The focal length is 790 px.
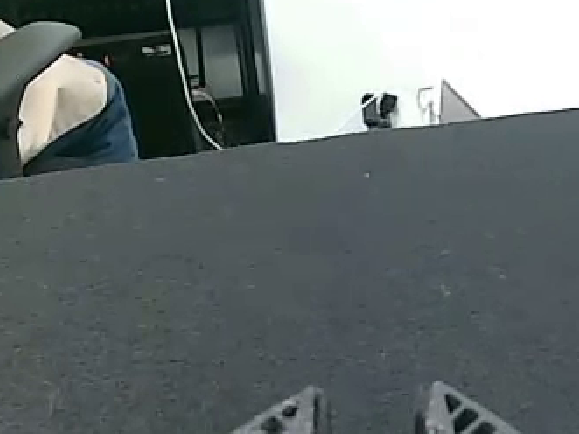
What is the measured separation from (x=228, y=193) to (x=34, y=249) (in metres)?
0.093

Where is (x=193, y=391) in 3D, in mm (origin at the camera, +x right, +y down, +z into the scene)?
(-35, 64, 293)

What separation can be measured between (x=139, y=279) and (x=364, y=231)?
0.102m

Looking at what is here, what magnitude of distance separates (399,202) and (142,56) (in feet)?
3.172

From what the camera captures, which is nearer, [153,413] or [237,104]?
[153,413]

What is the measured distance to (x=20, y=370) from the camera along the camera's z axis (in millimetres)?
314

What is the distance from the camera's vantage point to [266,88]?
136.9cm

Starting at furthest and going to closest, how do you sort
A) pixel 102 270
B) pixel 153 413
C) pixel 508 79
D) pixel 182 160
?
1. pixel 508 79
2. pixel 182 160
3. pixel 102 270
4. pixel 153 413

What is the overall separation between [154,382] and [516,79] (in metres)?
0.853

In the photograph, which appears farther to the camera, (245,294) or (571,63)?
(571,63)

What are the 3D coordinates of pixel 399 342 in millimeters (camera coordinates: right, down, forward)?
(42, 48, 302)

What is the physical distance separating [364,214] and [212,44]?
1038 mm

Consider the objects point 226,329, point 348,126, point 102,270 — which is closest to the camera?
point 226,329

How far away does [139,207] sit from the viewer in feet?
1.323

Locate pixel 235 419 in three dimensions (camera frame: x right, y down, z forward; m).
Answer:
(-0.019, 0.071, 0.279)

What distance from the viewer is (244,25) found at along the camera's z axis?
133.2 centimetres

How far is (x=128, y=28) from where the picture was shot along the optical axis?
4.157ft

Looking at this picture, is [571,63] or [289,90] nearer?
[571,63]

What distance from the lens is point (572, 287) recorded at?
0.317 metres

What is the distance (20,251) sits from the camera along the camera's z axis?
381mm

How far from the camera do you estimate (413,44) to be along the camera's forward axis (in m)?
1.213

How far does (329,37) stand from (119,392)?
3.435 feet

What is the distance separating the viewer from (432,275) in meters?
0.334
